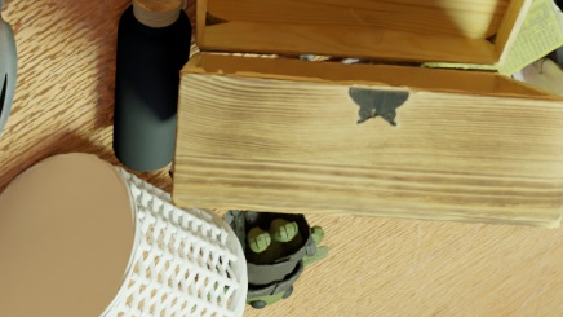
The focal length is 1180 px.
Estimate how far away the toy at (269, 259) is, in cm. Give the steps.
Edge pixels: (233, 233), (324, 233)
Actual size across the view ≈ 10.4 cm
Size in the image = 324 − 233 = 91 px
Distance = focal length × actual size ÷ size in the image = 1180 × 10.4 ÷ 91 = 134.9 cm
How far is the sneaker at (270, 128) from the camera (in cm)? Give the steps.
Edge pixels: (176, 128), (395, 128)
Actual size across the view ≈ 21.3 cm
Size in the image = 395 − 176 = 219 px
Distance = focal length × actual size ÷ size in the image = 1180 × 21.3 ÷ 219 = 114.8 cm
